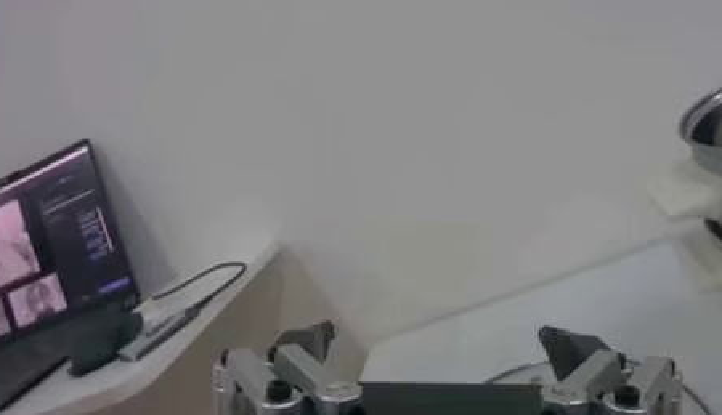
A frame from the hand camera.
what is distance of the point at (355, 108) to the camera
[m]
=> About 0.721 metres from the camera.
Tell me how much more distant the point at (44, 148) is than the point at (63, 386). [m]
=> 0.298 metres more distance.
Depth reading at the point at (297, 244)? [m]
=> It's roughly 0.791 metres from the lens.
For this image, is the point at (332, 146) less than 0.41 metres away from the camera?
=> no
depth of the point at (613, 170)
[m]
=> It's roughly 0.653 metres from the lens.
